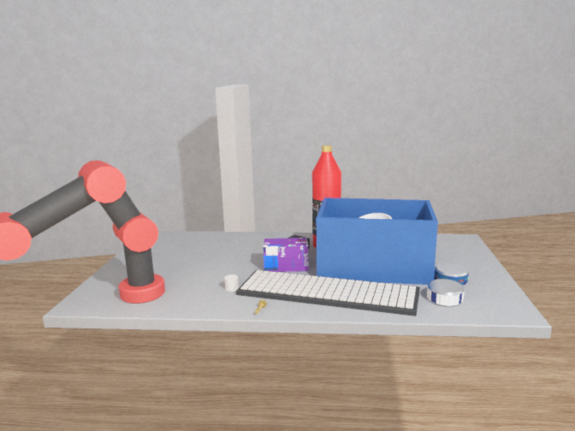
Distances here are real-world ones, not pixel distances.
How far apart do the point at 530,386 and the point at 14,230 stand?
2212mm

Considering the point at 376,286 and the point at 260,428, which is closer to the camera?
the point at 376,286

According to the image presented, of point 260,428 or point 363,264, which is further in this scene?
point 260,428

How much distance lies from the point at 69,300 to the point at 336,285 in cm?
64.6

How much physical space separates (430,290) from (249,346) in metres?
1.686

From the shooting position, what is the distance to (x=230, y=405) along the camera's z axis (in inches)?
86.11

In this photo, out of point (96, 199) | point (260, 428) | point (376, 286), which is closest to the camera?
point (96, 199)

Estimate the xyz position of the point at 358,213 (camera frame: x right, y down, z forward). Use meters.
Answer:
(0.207, -0.006, 1.402)

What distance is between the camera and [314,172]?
144.0cm

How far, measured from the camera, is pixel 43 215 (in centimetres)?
105.1

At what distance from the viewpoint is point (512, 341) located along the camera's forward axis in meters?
2.588

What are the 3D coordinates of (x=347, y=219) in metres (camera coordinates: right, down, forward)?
(0.151, 0.010, 1.216)

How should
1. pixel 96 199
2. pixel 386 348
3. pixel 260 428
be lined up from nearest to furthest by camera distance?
pixel 96 199, pixel 260 428, pixel 386 348

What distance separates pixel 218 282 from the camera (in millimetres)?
1281

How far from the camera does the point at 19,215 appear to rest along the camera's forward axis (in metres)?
1.043

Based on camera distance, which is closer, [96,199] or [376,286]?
[96,199]

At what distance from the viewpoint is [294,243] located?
1.330m

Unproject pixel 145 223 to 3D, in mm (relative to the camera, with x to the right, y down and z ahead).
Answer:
(-326, 19, 1143)

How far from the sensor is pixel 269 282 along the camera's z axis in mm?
1239

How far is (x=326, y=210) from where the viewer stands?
1383 mm

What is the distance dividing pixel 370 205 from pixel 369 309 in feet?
1.232

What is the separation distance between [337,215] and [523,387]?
4.856 feet

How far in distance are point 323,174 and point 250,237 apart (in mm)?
354
